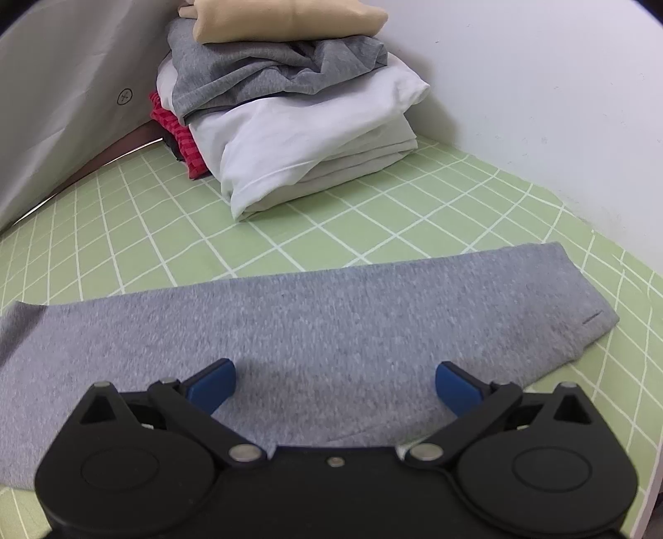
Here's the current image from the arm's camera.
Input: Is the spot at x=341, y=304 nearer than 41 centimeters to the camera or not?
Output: Yes
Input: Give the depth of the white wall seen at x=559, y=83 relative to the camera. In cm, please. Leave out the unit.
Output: 20.4
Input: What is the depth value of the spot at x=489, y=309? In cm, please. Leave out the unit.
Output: 18.1
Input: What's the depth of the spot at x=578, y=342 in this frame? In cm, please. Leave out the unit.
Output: 15.7
